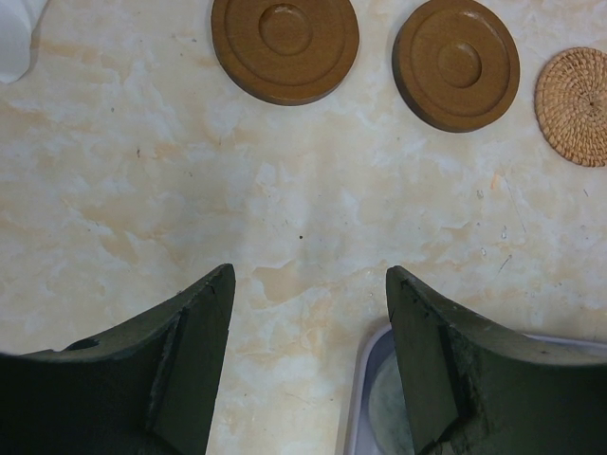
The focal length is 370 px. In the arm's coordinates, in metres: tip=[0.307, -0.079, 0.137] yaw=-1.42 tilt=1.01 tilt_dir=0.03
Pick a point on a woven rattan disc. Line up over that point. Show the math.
Woven rattan disc: pixel (572, 82)
Where the gripper would land: (280, 275)
Offset right in the picture ≈ 0.254 m
Offset up in the picture ≈ 0.167 m
Picture right, in the arm's axes = (cos(yaw), sin(yaw)) = (cos(-1.42), sin(-1.42)) = (0.150, -0.989)
Picture up, in the arm's axes = (-sin(yaw), cos(yaw)) = (0.989, 0.150)
Move = offset right × picture right + offset up × picture up = 0.254 × (0.150, -0.989) + 0.167 × (0.989, 0.150) = (0.203, -0.226) m
New position = tip + move = (0.307, -0.079) + (0.203, -0.226) = (0.510, -0.305) m
Distance to move = √(0.203² + (-0.226)²) = 0.304 m
Already lined up (within 0.02 m)? 0.304 ≥ 0.02, so no
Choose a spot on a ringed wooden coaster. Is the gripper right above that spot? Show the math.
Ringed wooden coaster: pixel (287, 52)
Where the gripper would land: (280, 275)
Offset right in the picture ≈ 0.003 m
Offset up in the picture ≈ 0.164 m
Picture right, in the arm's axes = (cos(yaw), sin(yaw)) = (cos(-1.42), sin(-1.42)) = (0.150, -0.989)
Picture up, in the arm's axes = (-sin(yaw), cos(yaw)) = (0.989, 0.150)
Move = offset right × picture right + offset up × picture up = 0.003 × (0.150, -0.989) + 0.164 × (0.989, 0.150) = (0.163, 0.022) m
New position = tip + move = (0.307, -0.079) + (0.163, 0.022) = (0.470, -0.057) m
Distance to move = √(0.163² + 0.022²) = 0.164 m
Lined up (within 0.02 m)? 0.164 ≥ 0.02, so no
